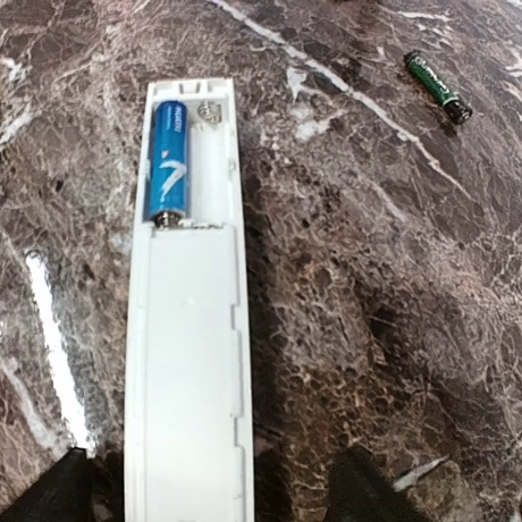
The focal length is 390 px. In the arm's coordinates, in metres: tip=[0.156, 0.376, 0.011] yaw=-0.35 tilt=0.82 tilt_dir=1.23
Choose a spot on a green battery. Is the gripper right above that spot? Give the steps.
Green battery: at (449, 101)
Going straight down, the gripper lands at: (211, 470)
Error right in the image ≈ 0.106 m
Error up in the image ≈ 0.133 m
Image right, in the arm's axes = (cos(yaw), sin(yaw)) = (cos(-0.35), sin(-0.35)) = (0.939, -0.343)
Image up, in the arm's axes = (-sin(yaw), cos(yaw)) = (0.343, 0.939)
Move = error right × image right + error up × image up = 0.106 × (0.939, -0.343) + 0.133 × (0.343, 0.939) = (0.145, 0.089) m
Target = tip + move = (0.156, 0.376) + (0.145, 0.089) = (0.301, 0.465) m
Distance to move = √(0.145² + 0.089²) = 0.170 m
Lined up (within 0.02 m)? 0.170 ≥ 0.02, so no
